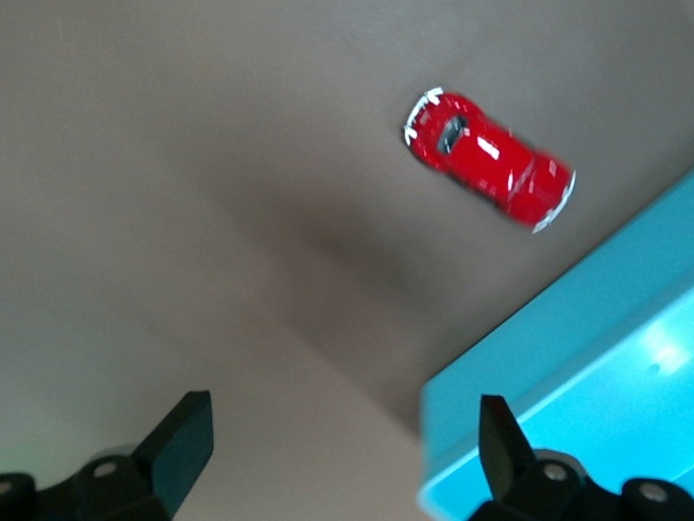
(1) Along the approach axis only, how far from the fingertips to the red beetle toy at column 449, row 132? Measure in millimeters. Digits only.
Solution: 122
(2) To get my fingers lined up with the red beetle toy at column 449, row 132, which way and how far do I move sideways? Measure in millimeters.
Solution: right: 53
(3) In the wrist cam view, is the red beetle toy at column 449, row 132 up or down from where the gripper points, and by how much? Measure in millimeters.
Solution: up: 110
